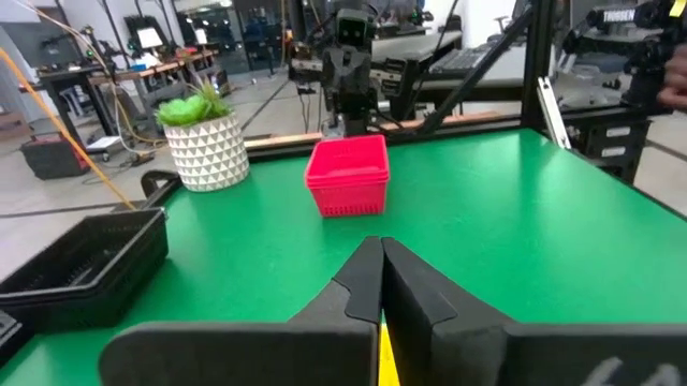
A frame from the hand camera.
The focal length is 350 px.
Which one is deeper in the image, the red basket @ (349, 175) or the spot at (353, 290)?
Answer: The red basket @ (349, 175).
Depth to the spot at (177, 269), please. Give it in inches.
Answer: About 17 in.
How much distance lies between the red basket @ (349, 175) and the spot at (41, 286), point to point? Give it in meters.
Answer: About 0.37 m.
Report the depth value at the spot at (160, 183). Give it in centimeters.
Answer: About 69 cm.
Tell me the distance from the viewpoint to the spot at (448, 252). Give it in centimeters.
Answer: About 39 cm.
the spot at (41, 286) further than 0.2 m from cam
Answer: Yes.
